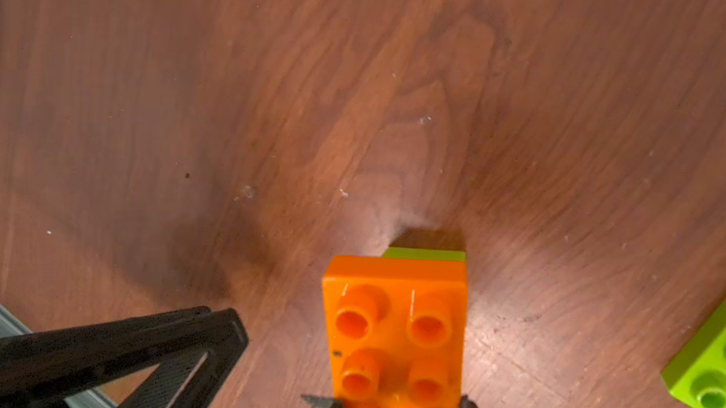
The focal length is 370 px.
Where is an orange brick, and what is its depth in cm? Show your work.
Position in the image: (397, 302)
Edges: (333, 377), (460, 383)
Size in pixels = sqrt((460 - 333)**2 + (383 - 377)**2) = 127 px
Physical size ~ 3.1 cm
Depth = focal length * physical size / size in pixels = 370 * 3.1 / 127 = 9.0 cm
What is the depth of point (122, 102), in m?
0.17
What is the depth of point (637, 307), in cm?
13.2
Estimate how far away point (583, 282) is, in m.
0.13
